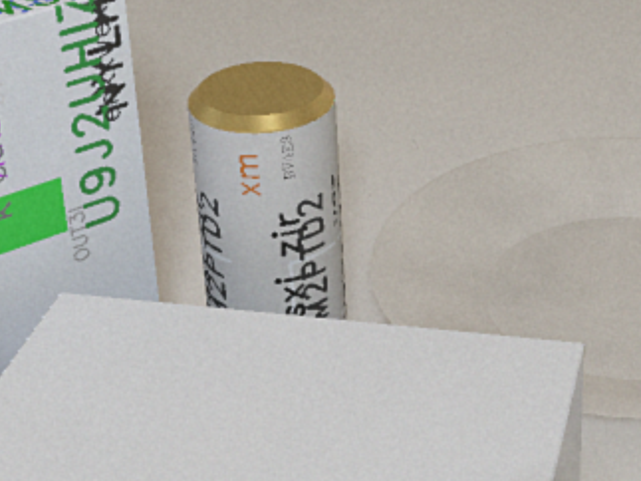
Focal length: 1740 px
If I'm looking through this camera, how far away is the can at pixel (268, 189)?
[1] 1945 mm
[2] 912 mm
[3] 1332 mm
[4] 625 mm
4

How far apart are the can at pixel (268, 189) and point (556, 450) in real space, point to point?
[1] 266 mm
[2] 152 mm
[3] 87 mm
2

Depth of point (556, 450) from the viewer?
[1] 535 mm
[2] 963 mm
1

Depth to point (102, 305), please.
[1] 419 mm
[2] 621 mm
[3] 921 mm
2

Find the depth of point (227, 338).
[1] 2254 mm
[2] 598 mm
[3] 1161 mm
2

